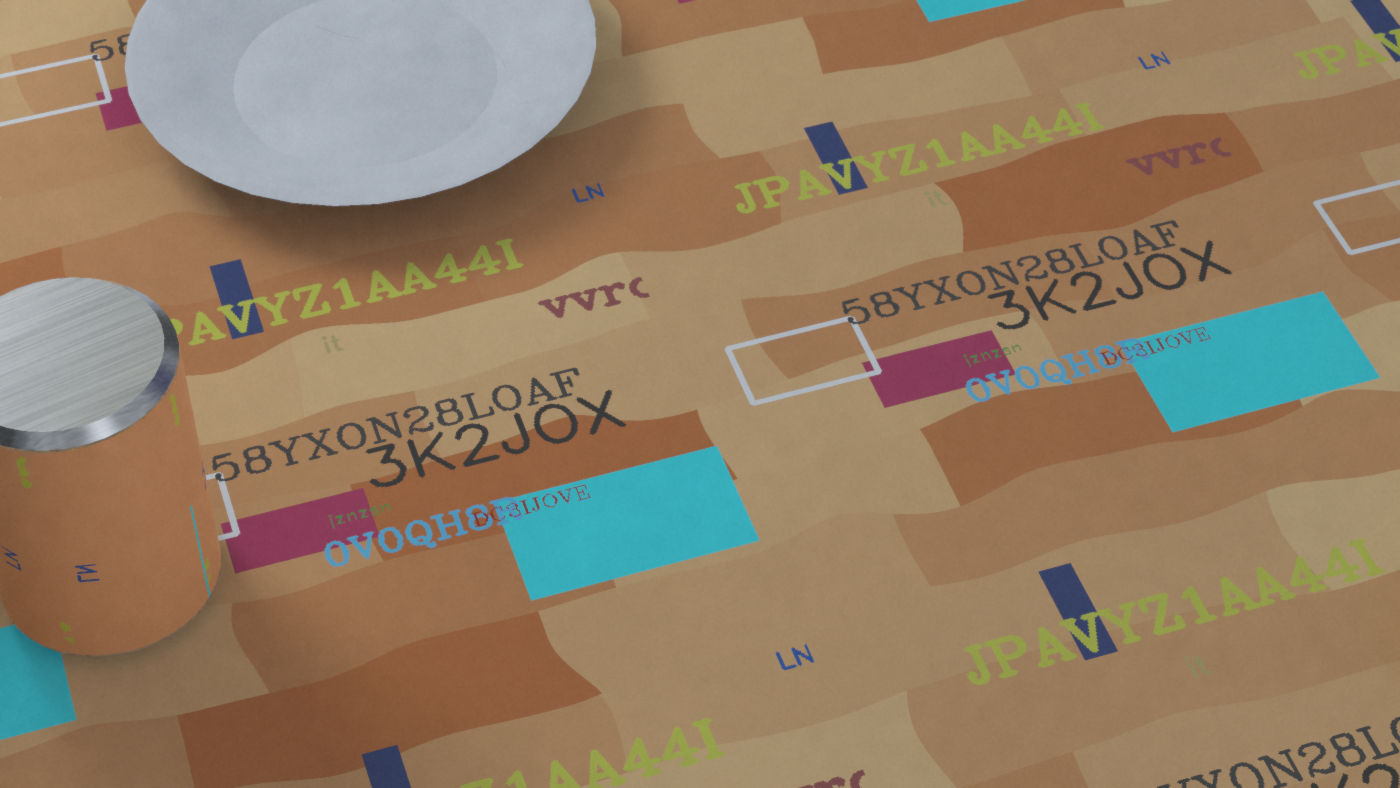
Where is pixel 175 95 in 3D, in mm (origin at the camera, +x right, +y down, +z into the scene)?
(-202, -115, 1147)

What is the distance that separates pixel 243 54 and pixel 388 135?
0.078m

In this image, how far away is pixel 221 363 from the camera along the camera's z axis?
1070 mm

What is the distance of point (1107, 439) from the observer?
1.041 m

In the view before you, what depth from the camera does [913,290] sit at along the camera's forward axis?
109.1 cm

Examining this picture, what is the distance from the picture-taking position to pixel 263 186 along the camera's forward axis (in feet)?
3.622

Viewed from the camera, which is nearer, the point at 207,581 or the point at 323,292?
the point at 207,581

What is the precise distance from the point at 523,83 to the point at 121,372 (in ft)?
0.946

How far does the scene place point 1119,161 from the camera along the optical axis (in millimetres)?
1137

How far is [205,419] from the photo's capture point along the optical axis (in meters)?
1.051

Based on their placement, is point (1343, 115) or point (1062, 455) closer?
point (1062, 455)

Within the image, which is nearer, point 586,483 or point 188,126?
point 586,483

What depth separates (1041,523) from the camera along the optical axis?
3.330 ft

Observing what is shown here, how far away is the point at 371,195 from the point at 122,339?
0.192 m

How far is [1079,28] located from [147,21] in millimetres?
370

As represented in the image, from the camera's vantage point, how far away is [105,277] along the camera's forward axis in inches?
43.31

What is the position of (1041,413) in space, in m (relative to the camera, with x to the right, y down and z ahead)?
(0.121, 0.007, 1.049)
